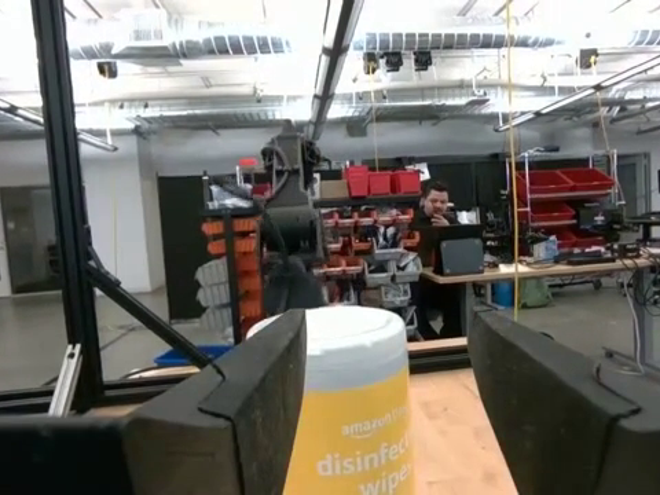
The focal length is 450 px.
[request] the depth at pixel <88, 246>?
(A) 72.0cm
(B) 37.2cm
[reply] A
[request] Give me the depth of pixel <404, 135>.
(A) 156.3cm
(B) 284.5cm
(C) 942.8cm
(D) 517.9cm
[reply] D
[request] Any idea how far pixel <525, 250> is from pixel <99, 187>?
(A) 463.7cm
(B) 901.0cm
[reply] A
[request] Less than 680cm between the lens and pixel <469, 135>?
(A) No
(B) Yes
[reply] B
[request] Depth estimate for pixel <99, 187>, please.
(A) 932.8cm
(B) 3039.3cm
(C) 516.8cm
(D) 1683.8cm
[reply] C
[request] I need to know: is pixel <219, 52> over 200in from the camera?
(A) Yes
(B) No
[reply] B
